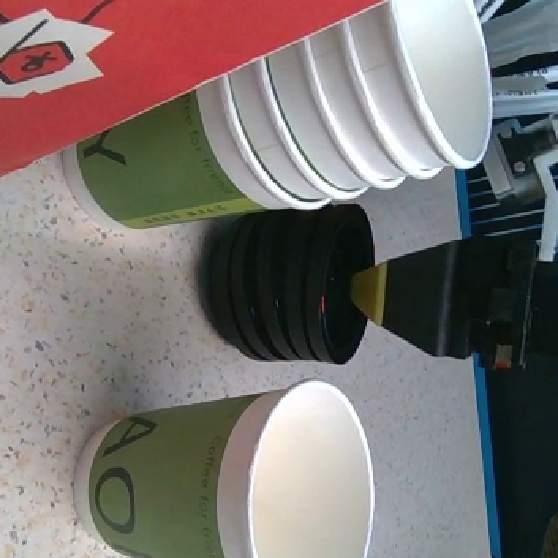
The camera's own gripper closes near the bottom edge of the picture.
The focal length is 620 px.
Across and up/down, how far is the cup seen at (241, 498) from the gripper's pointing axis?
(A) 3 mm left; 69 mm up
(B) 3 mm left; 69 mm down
(B)
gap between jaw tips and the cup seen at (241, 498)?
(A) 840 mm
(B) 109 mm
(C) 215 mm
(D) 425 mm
(B)
